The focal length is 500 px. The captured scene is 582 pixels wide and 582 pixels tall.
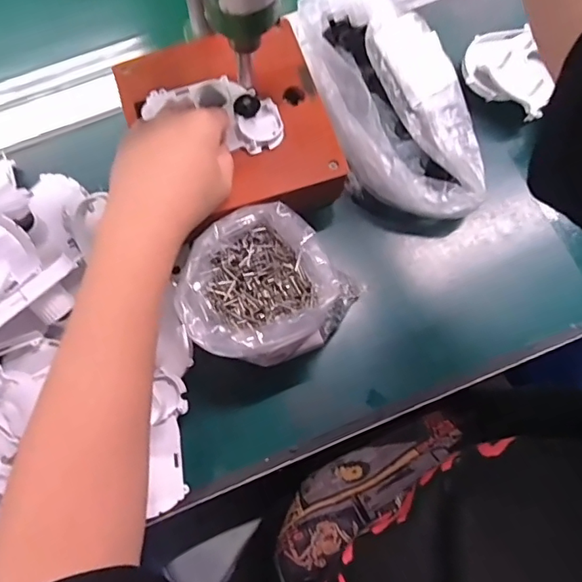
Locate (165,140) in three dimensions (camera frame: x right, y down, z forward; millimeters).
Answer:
(-76, -90, 295)

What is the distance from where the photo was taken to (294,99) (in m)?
0.40

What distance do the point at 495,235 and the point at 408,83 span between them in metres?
0.15

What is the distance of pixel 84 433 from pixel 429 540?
7.00 inches

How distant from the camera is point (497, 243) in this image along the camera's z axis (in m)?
0.44

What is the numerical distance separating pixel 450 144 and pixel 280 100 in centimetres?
15.4

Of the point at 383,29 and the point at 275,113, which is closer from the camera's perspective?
the point at 275,113

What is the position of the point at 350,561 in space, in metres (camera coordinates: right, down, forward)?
(0.030, 0.139, 0.263)

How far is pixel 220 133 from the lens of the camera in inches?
12.57

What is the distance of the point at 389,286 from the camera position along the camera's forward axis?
64.3cm

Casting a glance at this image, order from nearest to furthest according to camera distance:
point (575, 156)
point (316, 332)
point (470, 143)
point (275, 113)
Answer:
point (575, 156) → point (316, 332) → point (275, 113) → point (470, 143)

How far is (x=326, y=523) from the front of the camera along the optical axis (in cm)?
36.7

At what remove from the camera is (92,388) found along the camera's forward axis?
25.3cm

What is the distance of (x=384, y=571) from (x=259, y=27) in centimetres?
30.8

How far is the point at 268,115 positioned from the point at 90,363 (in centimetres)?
23.4

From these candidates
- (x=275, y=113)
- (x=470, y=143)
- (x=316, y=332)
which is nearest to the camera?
(x=316, y=332)

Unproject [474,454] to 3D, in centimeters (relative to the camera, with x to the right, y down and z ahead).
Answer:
(9.4, 8.4, 26.8)

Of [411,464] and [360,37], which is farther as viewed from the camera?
[360,37]

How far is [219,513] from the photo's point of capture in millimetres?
477

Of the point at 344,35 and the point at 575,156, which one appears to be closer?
the point at 575,156

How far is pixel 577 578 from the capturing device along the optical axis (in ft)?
0.67

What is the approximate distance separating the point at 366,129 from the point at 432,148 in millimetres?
66

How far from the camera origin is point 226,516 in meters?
0.48
